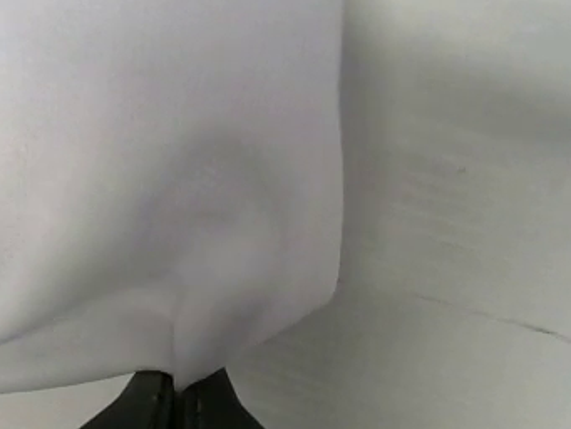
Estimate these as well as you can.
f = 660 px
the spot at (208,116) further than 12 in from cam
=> No.
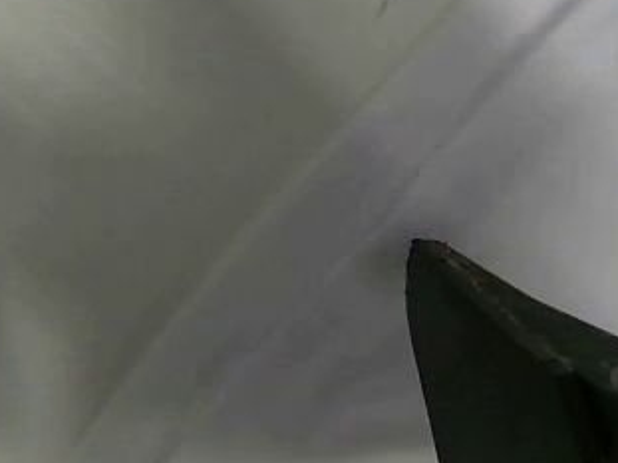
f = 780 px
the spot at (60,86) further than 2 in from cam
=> Yes.
